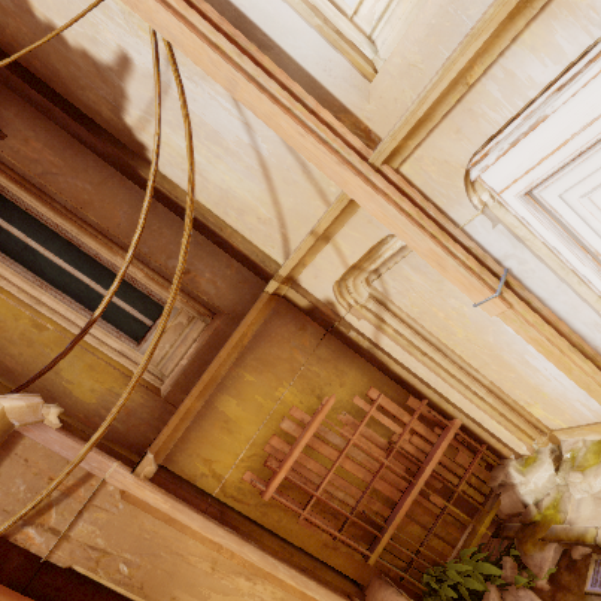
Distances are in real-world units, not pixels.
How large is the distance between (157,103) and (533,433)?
221 inches

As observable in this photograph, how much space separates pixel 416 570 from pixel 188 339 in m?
4.30

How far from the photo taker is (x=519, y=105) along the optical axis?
10.3 ft

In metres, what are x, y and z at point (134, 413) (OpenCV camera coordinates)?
(-1.94, 1.38, 5.74)

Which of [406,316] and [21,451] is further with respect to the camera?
[406,316]

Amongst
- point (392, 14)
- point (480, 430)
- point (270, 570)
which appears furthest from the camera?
point (480, 430)

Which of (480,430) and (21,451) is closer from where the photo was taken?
(21,451)

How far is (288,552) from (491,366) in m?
3.40

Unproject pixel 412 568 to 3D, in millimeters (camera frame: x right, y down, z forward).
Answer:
(1504, 3624, 5880)

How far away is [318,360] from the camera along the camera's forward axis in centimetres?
599

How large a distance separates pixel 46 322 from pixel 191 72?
3147 mm

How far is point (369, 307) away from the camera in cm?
569

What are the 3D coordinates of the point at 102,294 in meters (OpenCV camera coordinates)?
(-2.44, -0.02, 6.28)

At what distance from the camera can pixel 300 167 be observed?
475 cm

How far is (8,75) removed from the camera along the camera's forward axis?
18.8 ft

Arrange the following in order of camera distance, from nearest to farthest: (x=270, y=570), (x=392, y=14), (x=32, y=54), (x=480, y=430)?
(x=392, y=14) → (x=270, y=570) → (x=32, y=54) → (x=480, y=430)

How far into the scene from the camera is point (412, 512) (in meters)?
5.97

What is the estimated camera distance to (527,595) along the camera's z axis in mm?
5103

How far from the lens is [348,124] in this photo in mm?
4146

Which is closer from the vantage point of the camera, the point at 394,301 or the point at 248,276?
the point at 394,301

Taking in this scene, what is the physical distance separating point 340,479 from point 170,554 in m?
2.67

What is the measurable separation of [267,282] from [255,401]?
59.5 inches

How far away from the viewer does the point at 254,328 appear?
584cm
